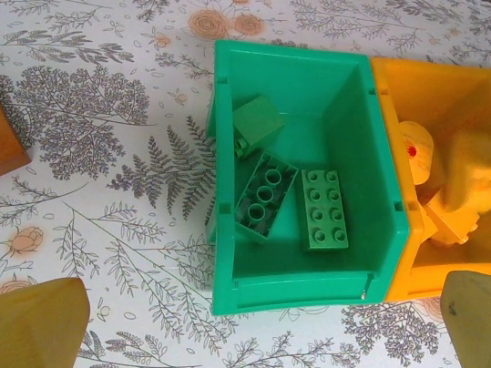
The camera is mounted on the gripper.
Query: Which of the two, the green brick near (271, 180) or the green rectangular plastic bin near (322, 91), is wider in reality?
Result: the green rectangular plastic bin
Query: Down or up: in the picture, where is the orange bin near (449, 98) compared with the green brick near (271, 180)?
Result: up
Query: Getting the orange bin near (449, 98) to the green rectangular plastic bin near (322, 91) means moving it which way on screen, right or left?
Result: left
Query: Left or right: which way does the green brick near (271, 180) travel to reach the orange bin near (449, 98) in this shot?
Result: right
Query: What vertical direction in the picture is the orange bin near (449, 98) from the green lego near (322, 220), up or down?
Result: up
